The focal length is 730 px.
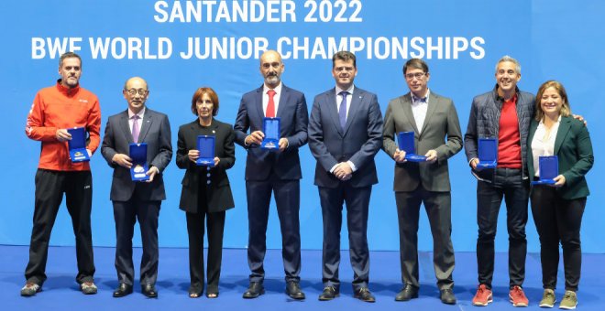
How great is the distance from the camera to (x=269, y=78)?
5.06 metres

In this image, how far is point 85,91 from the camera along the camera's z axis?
5328 millimetres

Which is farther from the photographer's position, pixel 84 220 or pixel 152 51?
pixel 152 51

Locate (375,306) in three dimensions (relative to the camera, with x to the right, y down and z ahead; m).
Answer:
(0.48, 1.00, 4.80)

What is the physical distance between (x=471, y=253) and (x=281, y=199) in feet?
8.26

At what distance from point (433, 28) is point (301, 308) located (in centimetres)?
319

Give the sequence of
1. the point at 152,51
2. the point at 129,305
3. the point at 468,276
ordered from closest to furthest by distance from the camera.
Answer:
the point at 129,305 → the point at 468,276 → the point at 152,51

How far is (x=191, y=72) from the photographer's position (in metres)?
6.96

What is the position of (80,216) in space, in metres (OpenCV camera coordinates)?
(-1.59, 0.44, 5.23)

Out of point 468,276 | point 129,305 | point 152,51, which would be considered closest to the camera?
point 129,305

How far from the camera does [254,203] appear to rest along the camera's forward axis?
5098 millimetres

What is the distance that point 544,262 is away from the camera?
491 centimetres

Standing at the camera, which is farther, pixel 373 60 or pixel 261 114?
pixel 373 60

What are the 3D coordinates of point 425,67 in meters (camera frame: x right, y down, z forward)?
(0.83, -0.59, 4.92)

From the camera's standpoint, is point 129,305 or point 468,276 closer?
point 129,305

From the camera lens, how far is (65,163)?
5.16 m

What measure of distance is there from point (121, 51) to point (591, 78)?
173 inches

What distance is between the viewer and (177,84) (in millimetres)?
6965

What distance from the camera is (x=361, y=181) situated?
4.97 m

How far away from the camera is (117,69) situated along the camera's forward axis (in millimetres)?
7004

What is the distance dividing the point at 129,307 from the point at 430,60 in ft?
11.8

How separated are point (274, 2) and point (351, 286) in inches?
114

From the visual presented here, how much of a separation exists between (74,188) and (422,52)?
3.37 metres
